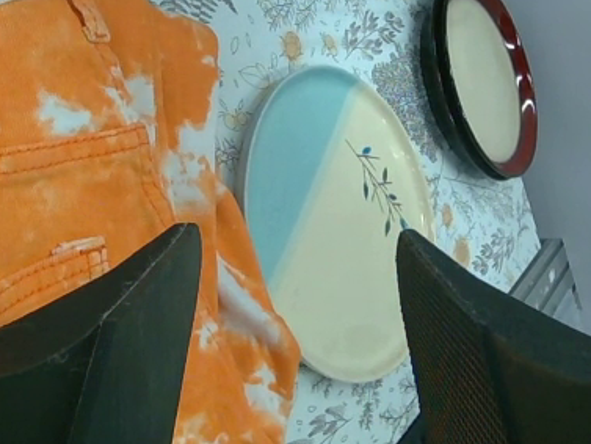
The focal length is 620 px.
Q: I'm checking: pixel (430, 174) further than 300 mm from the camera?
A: yes
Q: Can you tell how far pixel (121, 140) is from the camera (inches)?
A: 9.7
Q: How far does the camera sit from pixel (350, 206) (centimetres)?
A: 41.8
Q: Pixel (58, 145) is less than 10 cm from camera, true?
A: no
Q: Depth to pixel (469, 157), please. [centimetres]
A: 54.2
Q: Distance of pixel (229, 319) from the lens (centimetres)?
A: 31.0
